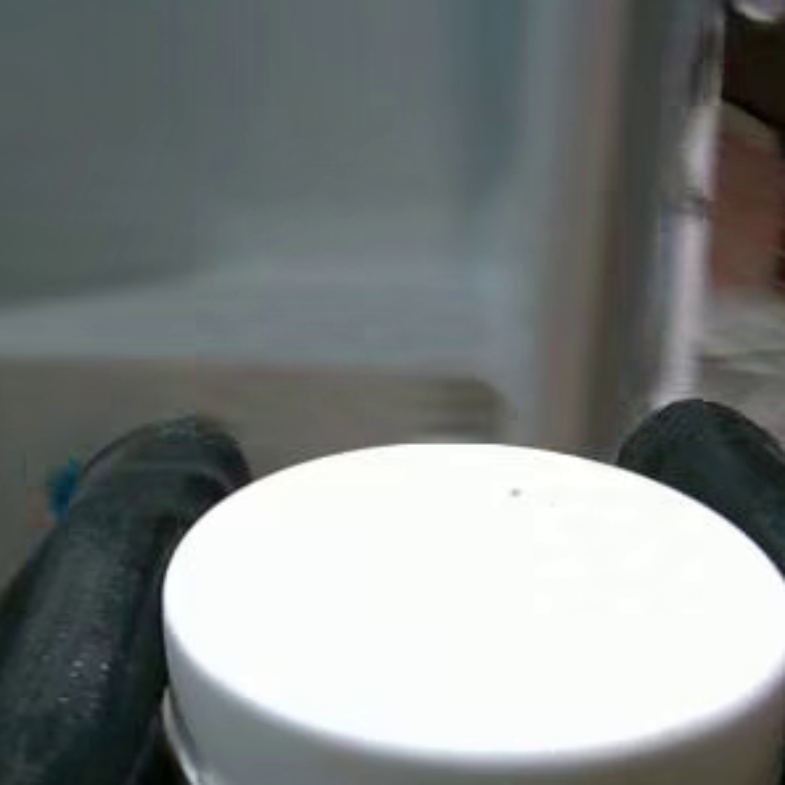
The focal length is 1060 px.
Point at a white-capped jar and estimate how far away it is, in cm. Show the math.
Location: (485, 677)
Opposite edges: (173, 740), (781, 740)
Span in pixels = 781 − 173 = 608 px
True span ≈ 3.4 cm
Distance = focal length × true span / span in pixels = 1060 × 3.4 / 608 = 5.9 cm
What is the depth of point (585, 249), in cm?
41.4
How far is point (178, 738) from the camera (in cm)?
6.2
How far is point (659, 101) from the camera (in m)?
0.42
